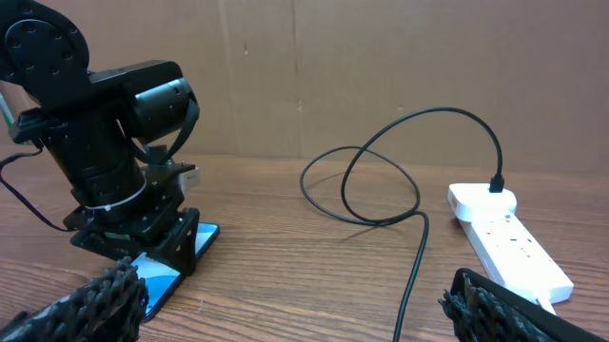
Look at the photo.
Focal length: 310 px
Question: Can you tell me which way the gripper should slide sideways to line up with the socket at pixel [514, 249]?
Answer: Right

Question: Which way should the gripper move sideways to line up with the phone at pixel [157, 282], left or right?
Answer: Left

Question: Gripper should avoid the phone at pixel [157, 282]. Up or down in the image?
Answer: Up

